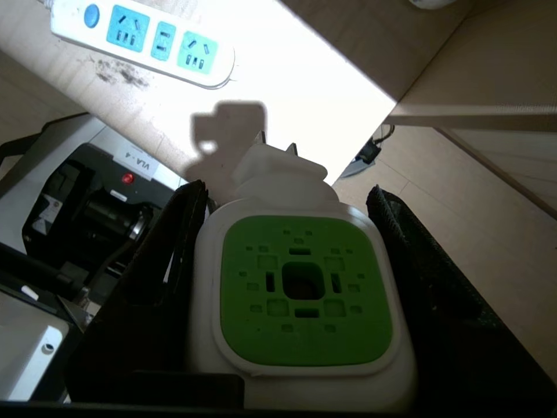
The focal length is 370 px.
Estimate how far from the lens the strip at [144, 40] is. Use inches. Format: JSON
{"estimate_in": 13.3}
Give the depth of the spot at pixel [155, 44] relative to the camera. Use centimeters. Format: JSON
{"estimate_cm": 34.0}
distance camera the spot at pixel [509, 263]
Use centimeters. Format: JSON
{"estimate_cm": 131.0}
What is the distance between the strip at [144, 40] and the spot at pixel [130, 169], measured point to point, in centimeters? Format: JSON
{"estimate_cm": 62.0}
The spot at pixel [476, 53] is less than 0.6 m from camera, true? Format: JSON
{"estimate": true}
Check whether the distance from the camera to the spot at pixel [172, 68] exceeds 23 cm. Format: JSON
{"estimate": true}
